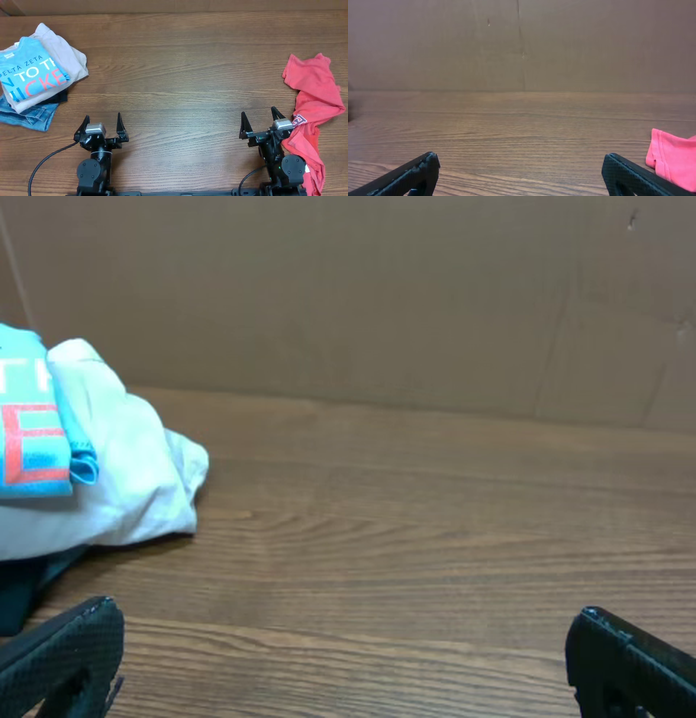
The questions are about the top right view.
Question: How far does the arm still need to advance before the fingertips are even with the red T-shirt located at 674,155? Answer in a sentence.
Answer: The gripper's remaining advance to be level with the red T-shirt located at 674,155 is 17.5 centimetres.

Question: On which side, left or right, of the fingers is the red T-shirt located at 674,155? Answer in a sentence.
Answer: Relative to the end effector, the red T-shirt located at 674,155 falls on the right.

